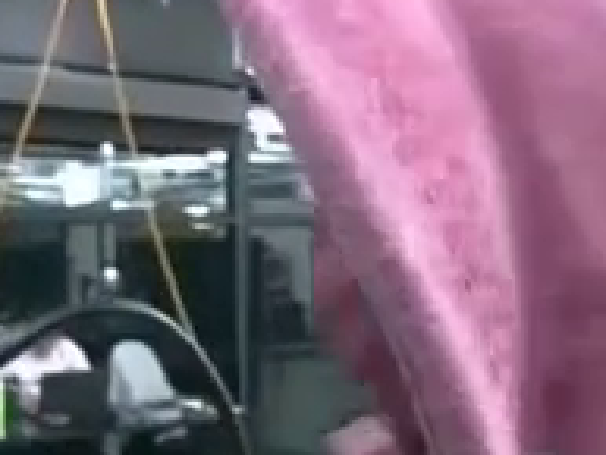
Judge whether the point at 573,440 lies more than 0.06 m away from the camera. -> Yes.
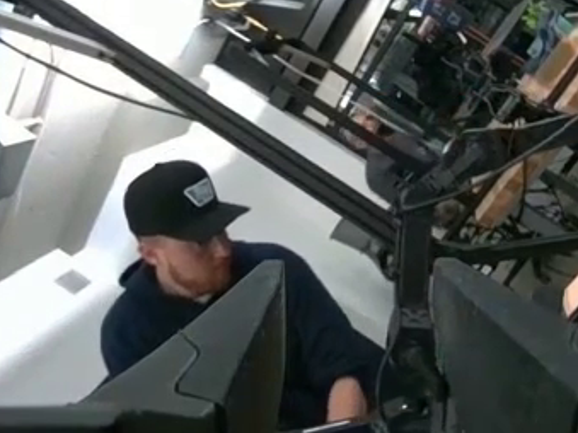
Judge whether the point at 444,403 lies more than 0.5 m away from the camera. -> Yes.
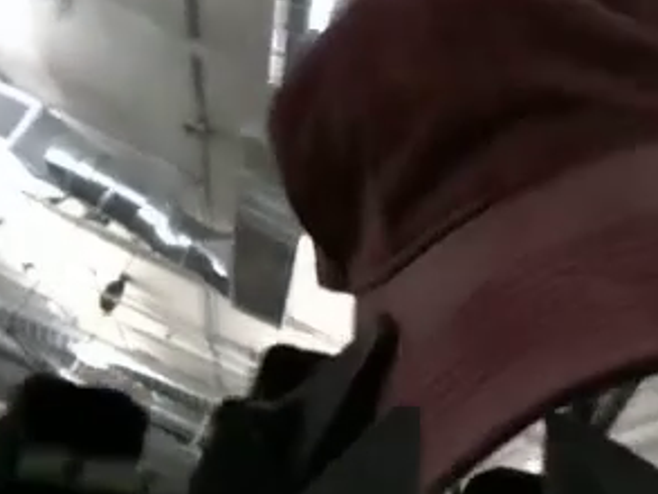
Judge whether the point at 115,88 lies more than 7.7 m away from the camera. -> No.
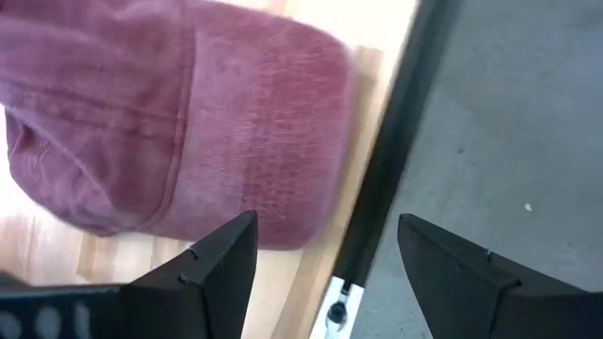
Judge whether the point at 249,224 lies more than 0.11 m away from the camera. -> No.
